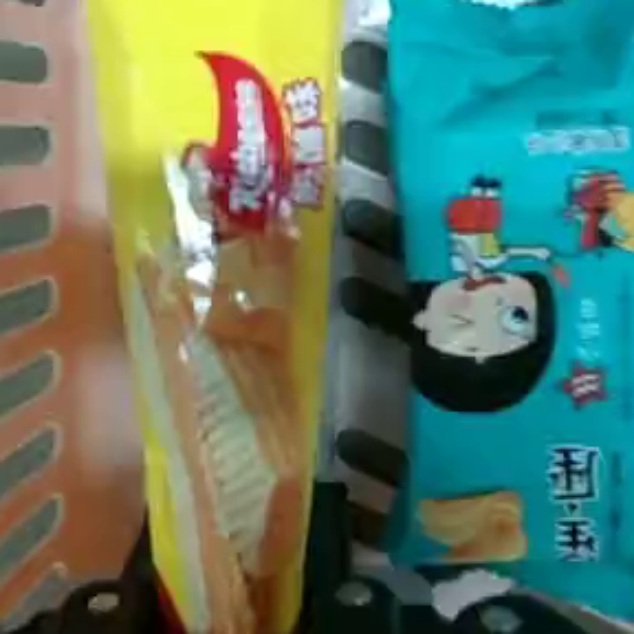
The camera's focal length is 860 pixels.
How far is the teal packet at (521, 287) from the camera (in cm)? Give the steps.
Physical size ≈ 11.4 cm
Endpoints: (521, 7), (521, 582)
Size in the image = 582 - 7 = 575 px
Depth = focal length * physical size / size in the image = 860 * 11.4 / 575 = 17.1 cm
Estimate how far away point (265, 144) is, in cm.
10.3
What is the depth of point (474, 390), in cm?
16.2
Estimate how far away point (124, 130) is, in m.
0.103
